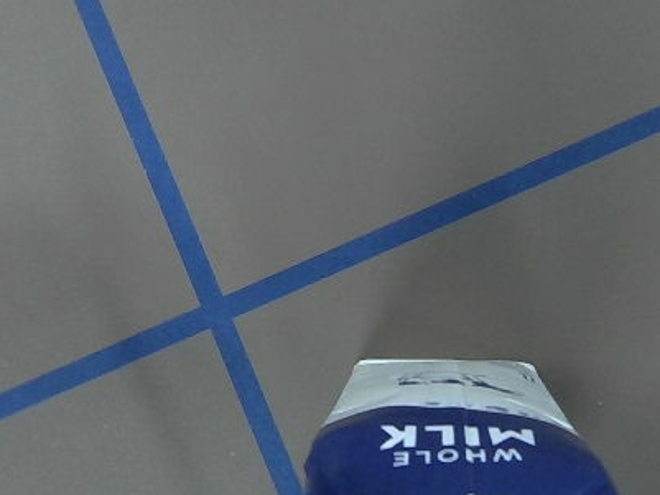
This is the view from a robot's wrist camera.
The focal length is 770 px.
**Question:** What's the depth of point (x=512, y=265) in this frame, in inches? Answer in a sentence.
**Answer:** The distance from the camera to point (x=512, y=265) is 12.2 inches.

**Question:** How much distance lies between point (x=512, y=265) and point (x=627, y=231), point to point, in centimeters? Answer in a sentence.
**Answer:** A string stretched from point (x=512, y=265) to point (x=627, y=231) would measure 4.9 centimeters.

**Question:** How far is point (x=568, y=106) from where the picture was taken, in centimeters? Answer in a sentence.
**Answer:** Seen from the camera, point (x=568, y=106) lies at a depth of 30.6 centimeters.

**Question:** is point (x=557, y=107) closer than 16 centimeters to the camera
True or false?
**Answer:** false

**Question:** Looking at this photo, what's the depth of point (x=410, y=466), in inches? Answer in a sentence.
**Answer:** Point (x=410, y=466) appears at a camera distance of 7.6 inches.

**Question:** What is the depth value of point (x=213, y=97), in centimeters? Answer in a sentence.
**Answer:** Relative to the camera, point (x=213, y=97) sits at a depth of 32.5 centimeters.

